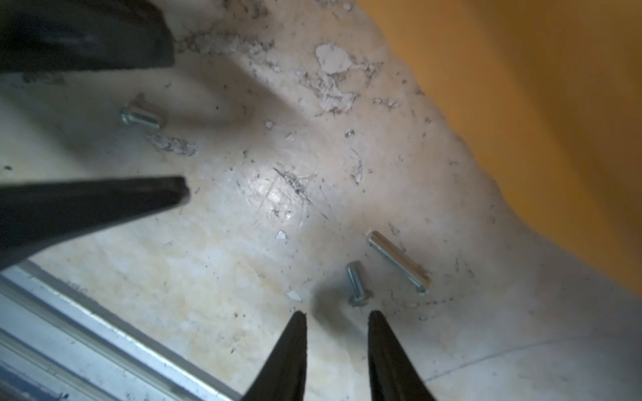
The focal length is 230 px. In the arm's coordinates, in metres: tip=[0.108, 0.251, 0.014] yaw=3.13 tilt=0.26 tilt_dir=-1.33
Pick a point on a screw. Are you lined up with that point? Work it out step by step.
Screw: pixel (362, 297)
Where the gripper would land: (327, 309)
Gap right in the image ≈ 0.016 m
Gap up in the image ≈ 0.006 m
Image right, in the arm's axes = (cos(yaw), sin(yaw)) = (cos(3.13), sin(3.13)) = (-1.000, 0.012)
Image up, in the arm's axes = (-sin(yaw), cos(yaw)) = (-0.012, -1.000)
Move = gap right × image right + gap up × image up = 0.016 × (-1.000, 0.012) + 0.006 × (-0.012, -1.000) = (-0.016, -0.006) m
Goal = tip + move = (0.108, 0.251) + (-0.016, -0.006) = (0.092, 0.245) m
Distance to move = √((-0.016)² + (-0.006)²) = 0.017 m
Lined up (within 0.02 m)? 0.017 < 0.02, so yes
